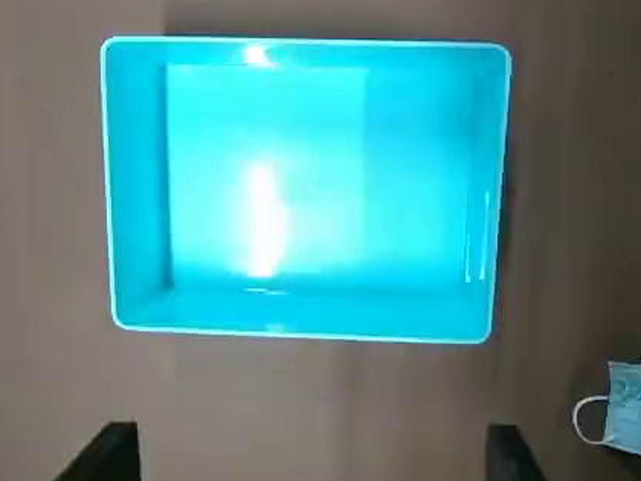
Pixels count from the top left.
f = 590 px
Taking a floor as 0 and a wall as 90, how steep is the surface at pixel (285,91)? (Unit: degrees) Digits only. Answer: 0
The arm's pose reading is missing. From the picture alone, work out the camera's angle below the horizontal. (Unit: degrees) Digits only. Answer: 78
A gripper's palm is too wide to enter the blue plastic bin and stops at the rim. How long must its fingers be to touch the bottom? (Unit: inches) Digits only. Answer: 4
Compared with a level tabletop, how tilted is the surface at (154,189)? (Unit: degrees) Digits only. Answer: 82
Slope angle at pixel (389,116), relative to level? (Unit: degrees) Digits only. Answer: 0
